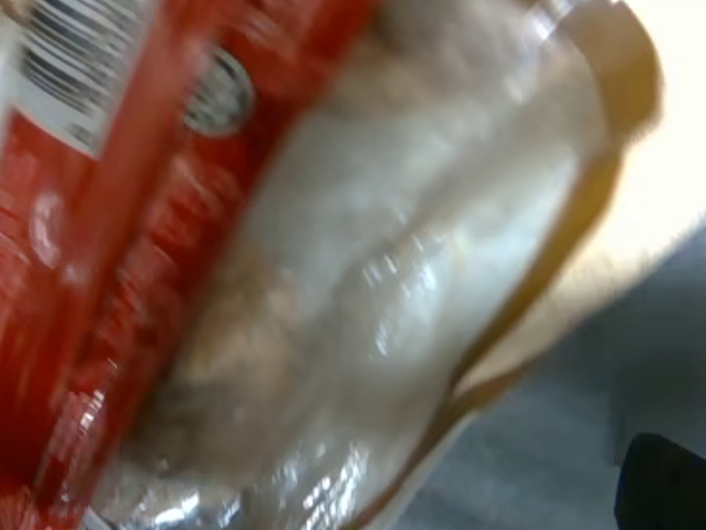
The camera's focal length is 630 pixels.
Please tell me the depth of pixel (691, 459) as seen from the camera. I need it in centimeters. -> 8.6
Please tell me the depth of pixel (434, 292) as seen from the camera. I need it in centimeters. -> 8.3
Please tell me the depth of pixel (480, 68) as seen from the camera. I need it in centimeters. -> 7.7
Please tell me the depth of pixel (672, 154) as seen from the camera. I need it in centimeters. -> 8.8
Please tell me the depth of pixel (635, 304) as seen from the camera. I need it in centimeters. -> 10.0
Please tell me the depth of pixel (691, 269) as seen from the camera. I need it in centimeters. -> 9.7
What's the distance from my viewpoint to pixel (678, 325) (centimeters)? -> 10.1
